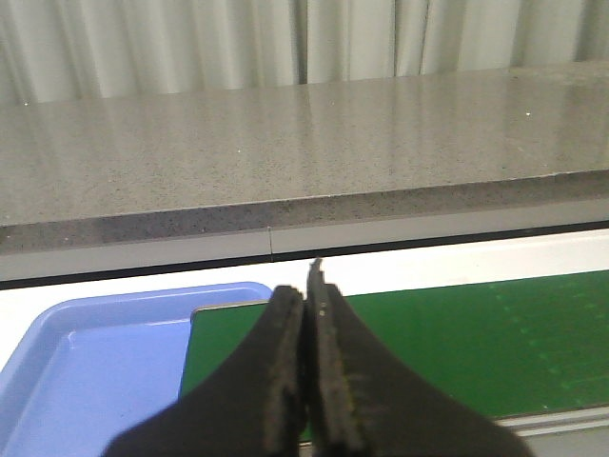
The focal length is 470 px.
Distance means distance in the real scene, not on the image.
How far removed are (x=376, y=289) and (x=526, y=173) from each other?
255 millimetres

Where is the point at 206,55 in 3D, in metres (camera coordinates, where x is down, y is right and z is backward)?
(-0.379, -0.248, -1.172)

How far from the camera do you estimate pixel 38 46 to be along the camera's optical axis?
1.069 metres

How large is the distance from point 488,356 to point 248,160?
46.3 centimetres

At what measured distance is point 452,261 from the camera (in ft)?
2.028

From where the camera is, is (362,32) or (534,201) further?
(362,32)

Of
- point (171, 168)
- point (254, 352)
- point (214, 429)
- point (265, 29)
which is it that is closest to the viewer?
point (214, 429)

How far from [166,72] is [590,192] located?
3.116 feet

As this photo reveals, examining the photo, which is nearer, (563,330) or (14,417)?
(563,330)

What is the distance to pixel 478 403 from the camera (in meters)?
0.338

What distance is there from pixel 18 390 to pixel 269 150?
46.7 centimetres

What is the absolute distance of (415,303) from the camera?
1.440 feet

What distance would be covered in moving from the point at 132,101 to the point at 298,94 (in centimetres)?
39.3

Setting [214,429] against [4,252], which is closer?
[214,429]

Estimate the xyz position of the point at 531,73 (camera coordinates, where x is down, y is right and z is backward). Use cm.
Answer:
(-31.7, 53.7, -111.8)

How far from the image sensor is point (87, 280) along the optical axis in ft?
2.029

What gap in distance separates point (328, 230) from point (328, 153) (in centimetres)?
16.2

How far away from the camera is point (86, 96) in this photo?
116.7 cm

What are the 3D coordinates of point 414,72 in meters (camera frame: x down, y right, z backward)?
(-0.348, 0.282, -1.212)

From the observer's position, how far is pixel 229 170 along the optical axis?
0.690 metres

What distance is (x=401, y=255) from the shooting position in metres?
0.637

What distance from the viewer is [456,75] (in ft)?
3.852

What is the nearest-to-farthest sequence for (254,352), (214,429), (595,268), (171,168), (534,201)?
1. (214,429)
2. (254,352)
3. (595,268)
4. (534,201)
5. (171,168)
